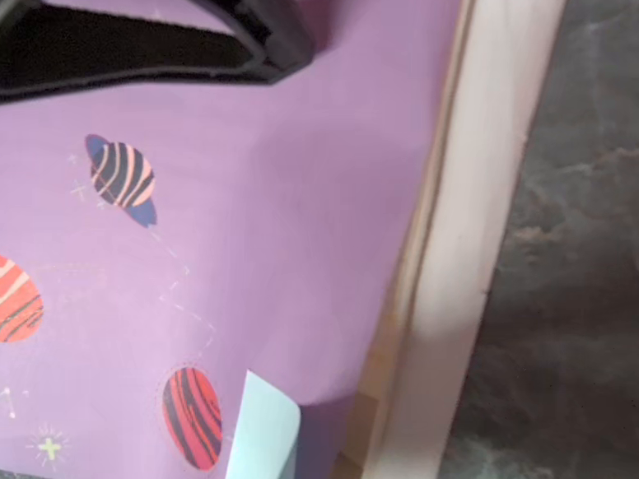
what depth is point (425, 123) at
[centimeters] 12.6 cm
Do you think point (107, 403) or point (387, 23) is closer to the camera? point (387, 23)
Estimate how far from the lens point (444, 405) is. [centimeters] 13.6 cm
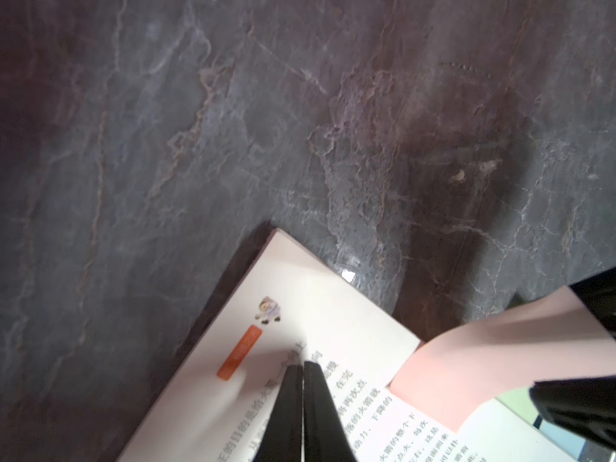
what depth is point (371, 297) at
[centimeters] 11.5 cm
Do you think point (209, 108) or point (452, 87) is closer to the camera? point (209, 108)
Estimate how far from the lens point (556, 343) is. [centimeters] 9.0 cm
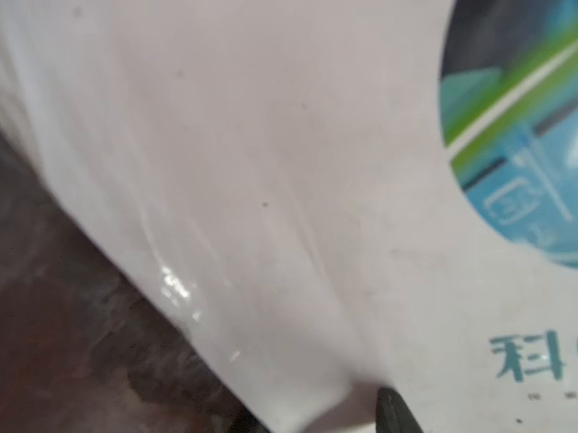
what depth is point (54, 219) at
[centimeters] 7.0 cm
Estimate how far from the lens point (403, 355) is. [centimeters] 9.1 cm
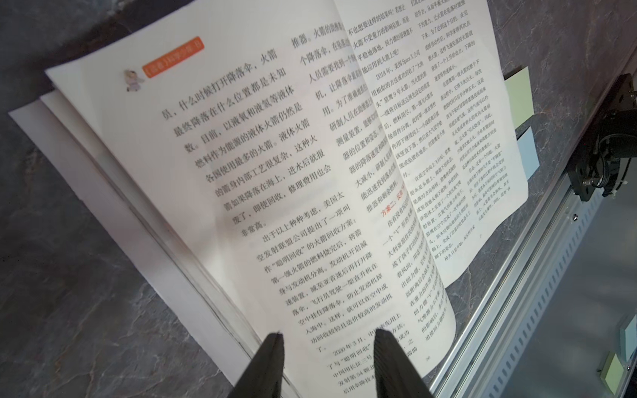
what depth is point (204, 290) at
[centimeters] 16.4 cm
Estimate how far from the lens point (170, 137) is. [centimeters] 13.3 cm
